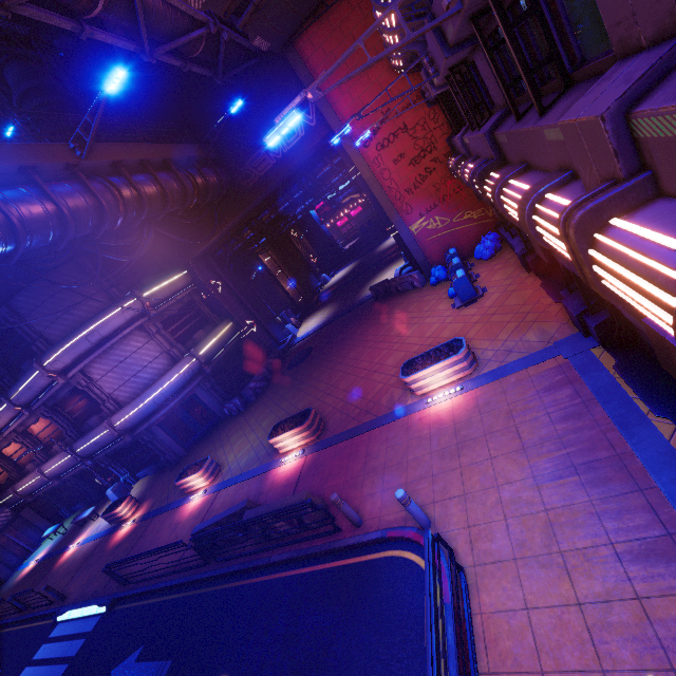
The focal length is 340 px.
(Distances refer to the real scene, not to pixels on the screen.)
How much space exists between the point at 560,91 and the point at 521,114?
113 cm

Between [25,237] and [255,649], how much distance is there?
11893 mm

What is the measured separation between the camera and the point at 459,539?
21.0 feet

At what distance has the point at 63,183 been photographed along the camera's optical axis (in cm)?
1096

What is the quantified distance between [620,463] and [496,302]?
7.52m

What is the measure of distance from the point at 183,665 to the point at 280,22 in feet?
68.1

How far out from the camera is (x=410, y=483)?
26.9 feet

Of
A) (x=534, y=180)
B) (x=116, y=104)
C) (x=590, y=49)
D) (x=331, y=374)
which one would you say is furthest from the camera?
(x=116, y=104)

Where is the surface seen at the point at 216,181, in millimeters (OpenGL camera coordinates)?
(-6649, 8549, -18422)

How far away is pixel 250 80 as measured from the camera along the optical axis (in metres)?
17.5

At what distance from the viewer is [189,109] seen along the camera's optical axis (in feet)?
61.8

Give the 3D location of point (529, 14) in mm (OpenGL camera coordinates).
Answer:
(2217, 3743, -3908)

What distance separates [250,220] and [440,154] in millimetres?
14017

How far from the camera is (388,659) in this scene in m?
5.74

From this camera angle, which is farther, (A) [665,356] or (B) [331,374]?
(B) [331,374]

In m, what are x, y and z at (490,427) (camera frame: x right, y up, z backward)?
(3.63, -2.12, -8.03)

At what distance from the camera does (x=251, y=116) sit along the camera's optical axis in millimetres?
18203

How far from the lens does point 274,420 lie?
1662cm

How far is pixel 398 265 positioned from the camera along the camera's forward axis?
25422 millimetres

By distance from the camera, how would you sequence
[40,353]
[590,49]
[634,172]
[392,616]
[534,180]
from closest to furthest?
[634,172] → [590,49] → [534,180] → [392,616] → [40,353]

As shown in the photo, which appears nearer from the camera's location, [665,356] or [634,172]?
[634,172]

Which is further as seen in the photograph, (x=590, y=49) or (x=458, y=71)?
(x=458, y=71)

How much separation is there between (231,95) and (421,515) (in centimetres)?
2124
